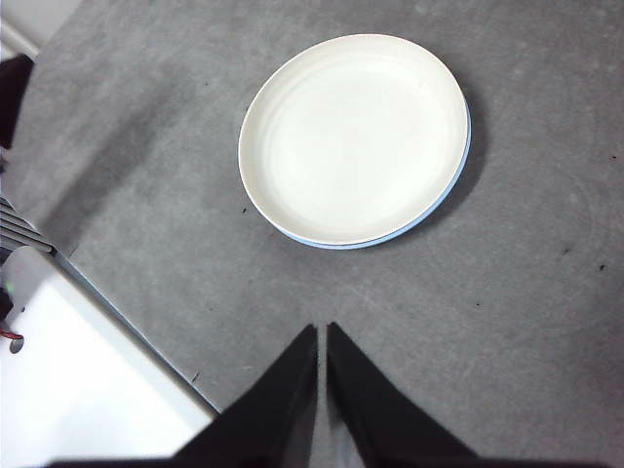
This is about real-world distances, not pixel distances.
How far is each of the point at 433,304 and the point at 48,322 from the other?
0.392 m

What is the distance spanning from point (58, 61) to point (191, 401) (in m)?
0.541

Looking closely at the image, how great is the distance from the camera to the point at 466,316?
32.5 centimetres

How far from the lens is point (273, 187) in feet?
1.344

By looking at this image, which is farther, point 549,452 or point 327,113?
point 327,113

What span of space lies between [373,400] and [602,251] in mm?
296

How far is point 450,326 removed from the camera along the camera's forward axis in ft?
1.071

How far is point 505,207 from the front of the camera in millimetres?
344

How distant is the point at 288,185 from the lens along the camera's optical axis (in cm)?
41.1

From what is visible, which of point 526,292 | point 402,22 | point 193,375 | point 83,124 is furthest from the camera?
point 83,124

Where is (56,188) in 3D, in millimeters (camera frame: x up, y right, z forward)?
(53, -320, 537)

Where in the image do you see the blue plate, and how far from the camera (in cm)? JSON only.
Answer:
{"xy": [448, 185], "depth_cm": 34.2}

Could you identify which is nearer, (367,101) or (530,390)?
(530,390)

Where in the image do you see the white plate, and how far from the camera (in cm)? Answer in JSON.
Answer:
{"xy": [353, 135], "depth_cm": 41.0}

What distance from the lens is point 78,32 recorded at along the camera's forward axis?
2.116 feet

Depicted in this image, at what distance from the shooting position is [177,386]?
385mm

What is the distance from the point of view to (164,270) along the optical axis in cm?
43.6

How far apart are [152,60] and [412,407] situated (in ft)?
1.935

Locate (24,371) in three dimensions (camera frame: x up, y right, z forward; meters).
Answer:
(-0.142, -0.300, 0.448)
